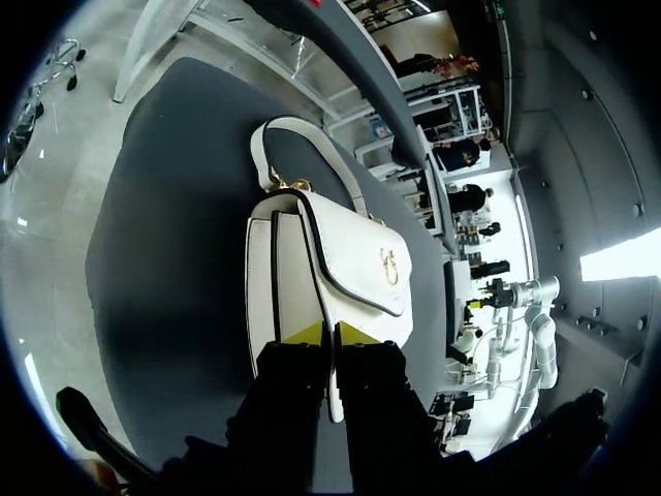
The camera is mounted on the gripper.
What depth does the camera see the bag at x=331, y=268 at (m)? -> ~0.107 meters.
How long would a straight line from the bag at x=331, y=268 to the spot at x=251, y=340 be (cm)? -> ~7.9 centimeters.
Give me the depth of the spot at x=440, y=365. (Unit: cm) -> ~76.4 centimeters.
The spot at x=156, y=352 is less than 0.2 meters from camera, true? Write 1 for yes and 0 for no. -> 1
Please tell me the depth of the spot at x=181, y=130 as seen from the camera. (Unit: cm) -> ~11.3 centimeters.
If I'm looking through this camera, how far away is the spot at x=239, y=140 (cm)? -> ~15.6 centimeters.
